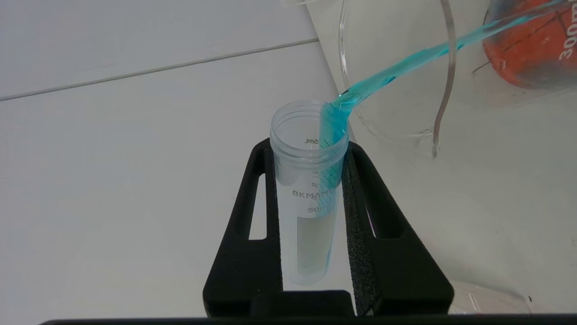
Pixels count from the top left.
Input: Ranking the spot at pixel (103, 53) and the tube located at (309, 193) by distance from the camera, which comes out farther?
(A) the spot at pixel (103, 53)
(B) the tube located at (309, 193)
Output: A
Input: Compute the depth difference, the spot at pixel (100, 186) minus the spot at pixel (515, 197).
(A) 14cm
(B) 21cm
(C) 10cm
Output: A
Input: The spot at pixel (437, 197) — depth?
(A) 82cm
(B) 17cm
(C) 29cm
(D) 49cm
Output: C
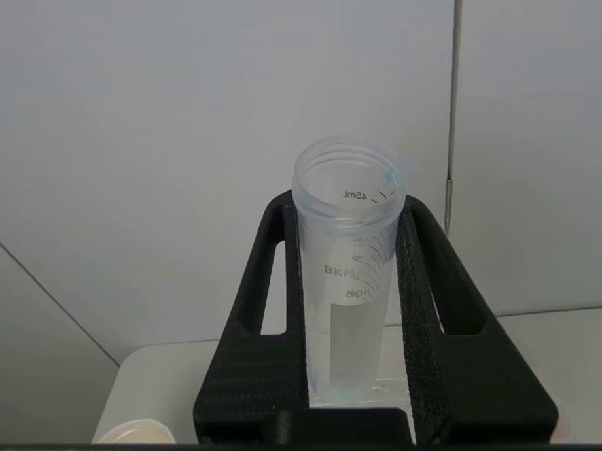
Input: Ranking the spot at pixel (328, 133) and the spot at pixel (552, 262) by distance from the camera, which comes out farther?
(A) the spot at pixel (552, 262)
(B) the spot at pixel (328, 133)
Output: A
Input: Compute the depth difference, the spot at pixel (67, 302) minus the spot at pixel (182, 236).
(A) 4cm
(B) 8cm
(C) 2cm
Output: B
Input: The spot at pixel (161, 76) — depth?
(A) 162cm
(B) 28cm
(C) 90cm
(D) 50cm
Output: B
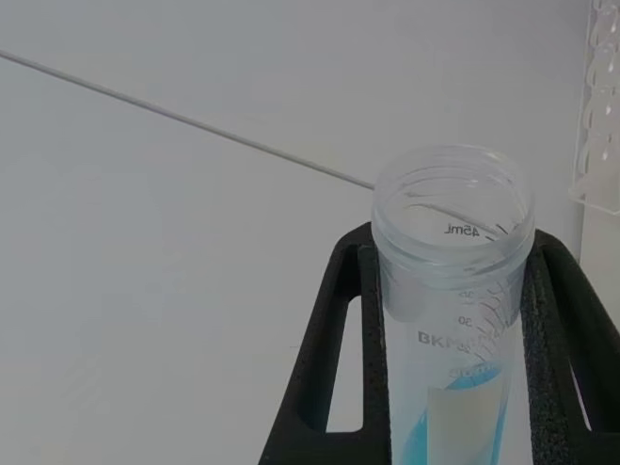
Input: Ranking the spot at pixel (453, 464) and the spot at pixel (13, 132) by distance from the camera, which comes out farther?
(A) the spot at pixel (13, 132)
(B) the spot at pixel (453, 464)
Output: A
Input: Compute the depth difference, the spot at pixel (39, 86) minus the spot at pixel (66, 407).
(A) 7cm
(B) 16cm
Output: A
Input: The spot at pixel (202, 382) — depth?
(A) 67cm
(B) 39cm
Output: B
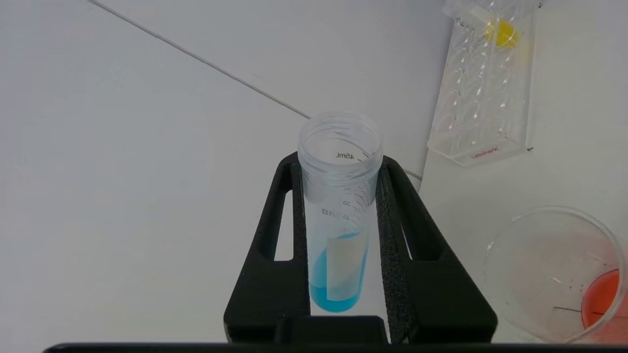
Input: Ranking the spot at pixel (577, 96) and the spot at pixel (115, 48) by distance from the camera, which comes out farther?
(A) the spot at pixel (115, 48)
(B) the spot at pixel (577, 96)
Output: A
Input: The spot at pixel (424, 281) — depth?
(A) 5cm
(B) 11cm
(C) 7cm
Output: C
